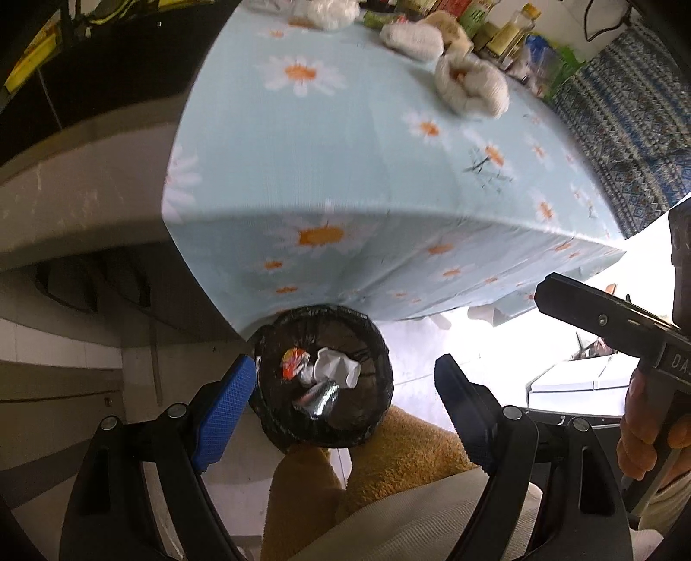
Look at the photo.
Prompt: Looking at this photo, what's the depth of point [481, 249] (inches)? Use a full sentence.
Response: From the viewpoint of this photo, point [481, 249] is 8.5 inches away.

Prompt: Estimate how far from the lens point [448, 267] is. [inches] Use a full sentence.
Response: In this image, the depth of point [448, 267] is roughly 10.4 inches.

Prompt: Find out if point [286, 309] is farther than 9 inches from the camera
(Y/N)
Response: Y

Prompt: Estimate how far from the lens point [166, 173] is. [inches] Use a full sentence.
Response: Point [166, 173] has a depth from the camera of 3.8 inches.

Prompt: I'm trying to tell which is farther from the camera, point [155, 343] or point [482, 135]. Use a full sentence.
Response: Out of point [155, 343] and point [482, 135], the one further from the camera is point [155, 343].

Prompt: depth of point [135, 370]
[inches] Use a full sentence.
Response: In this image, the depth of point [135, 370] is roughly 27.3 inches.

